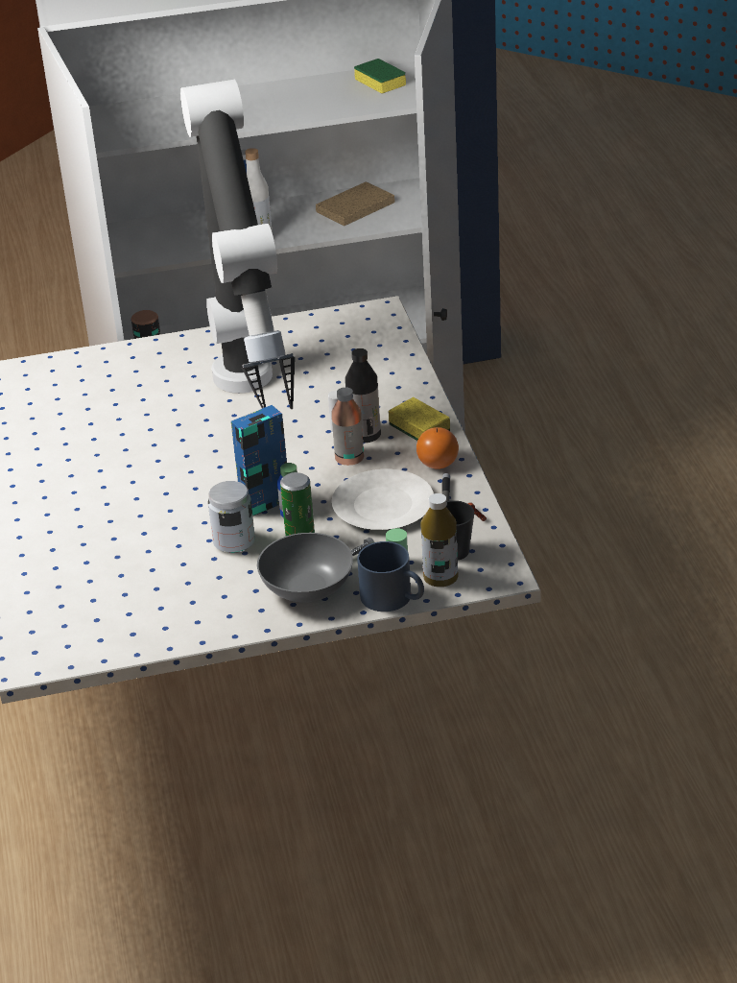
The jar located at [231, 516] lies at roughly 11.3 ft from the camera.
Between the bottle located at [439, 543] and the spot at [226, 371], the distance is 2.6 ft.
The camera sees the sponge located at [416, 418] at a depth of 12.3 ft.
The camera is separated from the bottle located at [439, 543] by 10.9 ft.
The depth of the plate located at [382, 499] is 11.8 ft.
The spot at [377, 636] sits 14.4 ft from the camera.
Seen from the camera, the spot at [413, 404] lies at a depth of 12.4 ft.
